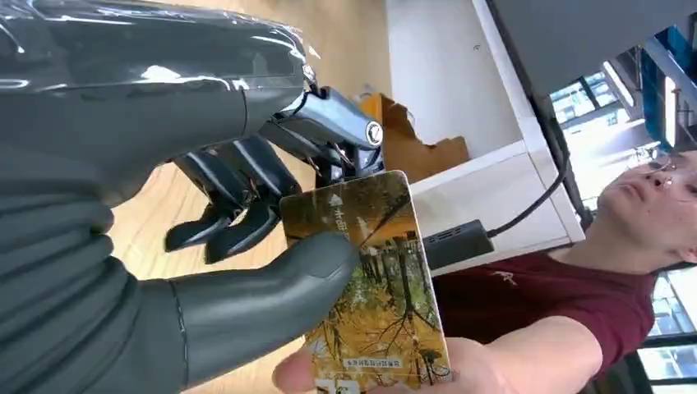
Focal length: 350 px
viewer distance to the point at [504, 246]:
0.518 m
